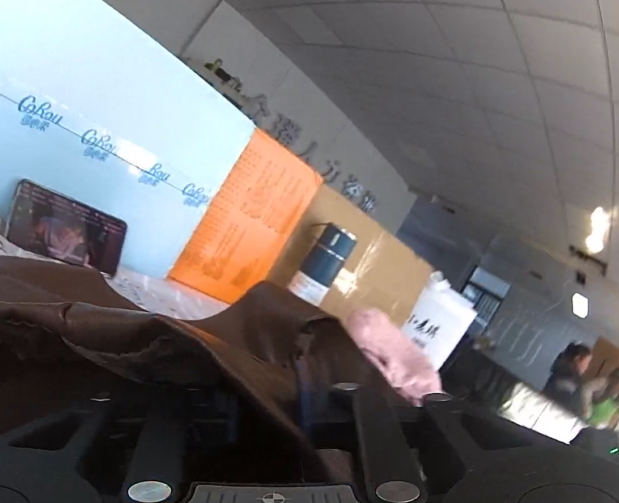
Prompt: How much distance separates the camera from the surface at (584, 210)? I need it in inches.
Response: 127.9 inches.

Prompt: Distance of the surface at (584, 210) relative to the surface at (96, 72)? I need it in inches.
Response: 156.2 inches.

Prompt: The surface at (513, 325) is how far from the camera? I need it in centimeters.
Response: 527.3 centimeters.

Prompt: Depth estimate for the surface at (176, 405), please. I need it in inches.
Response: 3.3 inches.

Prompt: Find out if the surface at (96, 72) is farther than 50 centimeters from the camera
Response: No.

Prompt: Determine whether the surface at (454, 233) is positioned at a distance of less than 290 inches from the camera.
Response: Yes.

